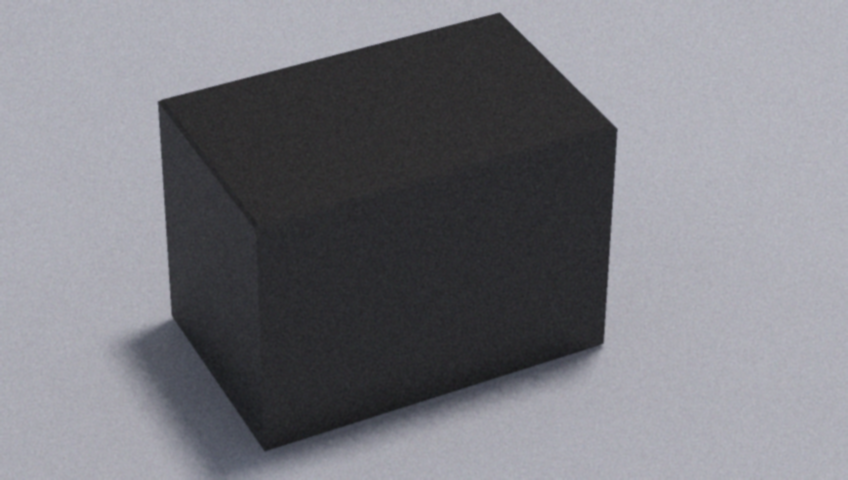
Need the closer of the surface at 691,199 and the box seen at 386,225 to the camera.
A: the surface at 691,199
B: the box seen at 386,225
B
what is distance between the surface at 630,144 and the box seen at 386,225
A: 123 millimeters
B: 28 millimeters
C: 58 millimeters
A
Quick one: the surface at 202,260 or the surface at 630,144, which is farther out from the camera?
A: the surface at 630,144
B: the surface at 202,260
A
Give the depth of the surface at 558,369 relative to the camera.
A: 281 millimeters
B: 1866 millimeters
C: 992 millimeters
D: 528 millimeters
D
